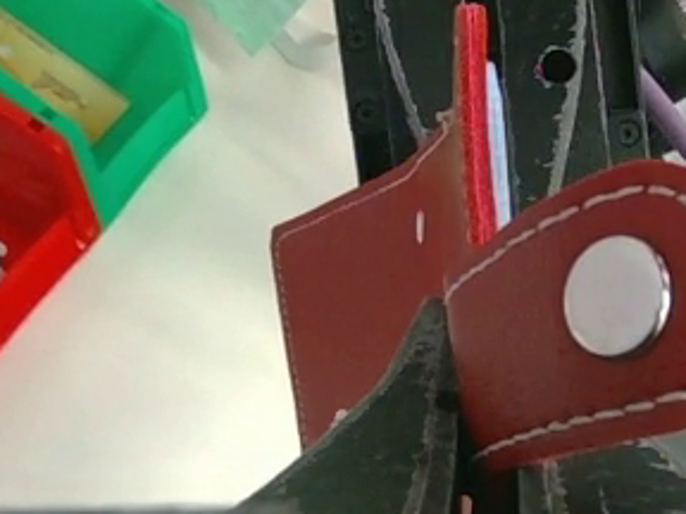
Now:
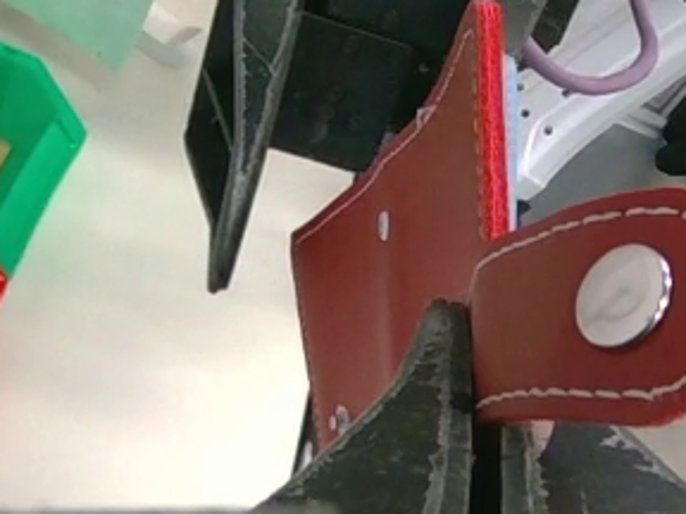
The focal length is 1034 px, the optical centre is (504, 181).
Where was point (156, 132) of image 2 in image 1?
[268, 127]
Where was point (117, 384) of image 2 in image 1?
[180, 367]
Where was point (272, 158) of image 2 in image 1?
hidden
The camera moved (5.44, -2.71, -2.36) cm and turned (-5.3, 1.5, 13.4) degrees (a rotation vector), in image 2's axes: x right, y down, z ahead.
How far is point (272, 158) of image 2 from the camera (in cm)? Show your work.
In image 1: hidden, so can't triangulate
Depth by eye ≈ 76.0 cm
